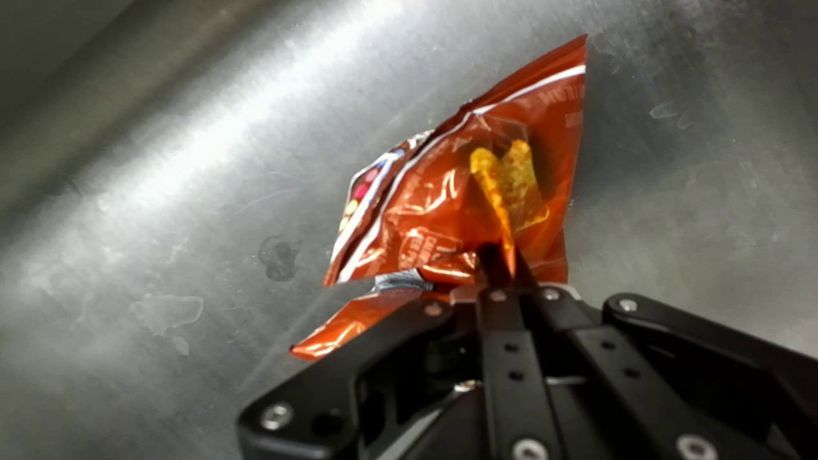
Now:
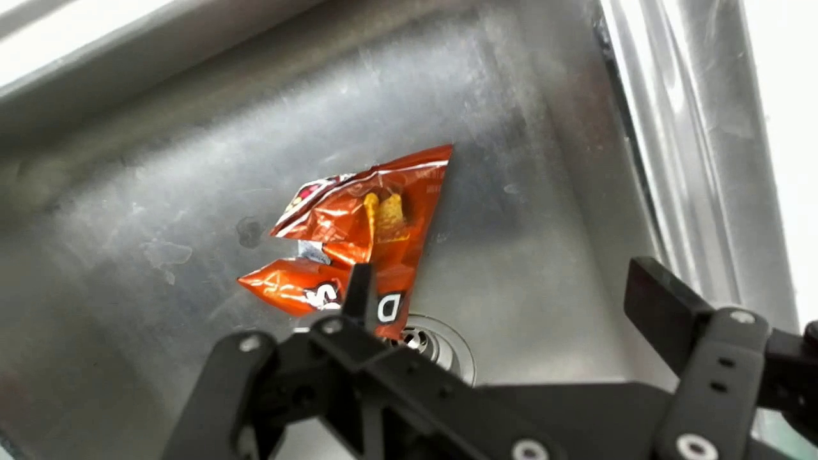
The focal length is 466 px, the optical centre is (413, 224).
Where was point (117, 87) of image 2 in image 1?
[6, 54]
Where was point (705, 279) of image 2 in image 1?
out of view
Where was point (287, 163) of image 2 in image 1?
[314, 143]
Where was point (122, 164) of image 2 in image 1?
[76, 194]
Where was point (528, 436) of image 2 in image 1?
on the gripper
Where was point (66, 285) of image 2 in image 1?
[36, 384]
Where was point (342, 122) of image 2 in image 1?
[385, 62]
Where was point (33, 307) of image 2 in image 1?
out of view
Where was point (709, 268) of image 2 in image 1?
out of view
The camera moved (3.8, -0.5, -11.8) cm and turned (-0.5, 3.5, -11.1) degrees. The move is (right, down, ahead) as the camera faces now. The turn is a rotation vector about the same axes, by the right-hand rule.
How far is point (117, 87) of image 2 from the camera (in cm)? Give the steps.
In image 1: (6, 54)
Lens distortion: small
Without the rotation = (6, 54) rotated by (0.5, -3.5, 11.1) degrees = (-4, -43)
Disparity in y = -43 − 87 = -130 px
Pixels from centre = -43 − 224 = -267 px
Depth = (focal length × move down − pixels from centre × move ahead) ÷ disparity = (466 × (-0.5) − (-267) × (-11.8)) ÷ (-130) = (-233 − 3150.6) ÷ (-130) = -3383.6 ÷ (-130) = 26.0 cm
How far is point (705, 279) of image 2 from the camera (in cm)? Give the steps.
In image 1: out of view, so can't triangulate
Depth by eye ≈ 22.3 cm
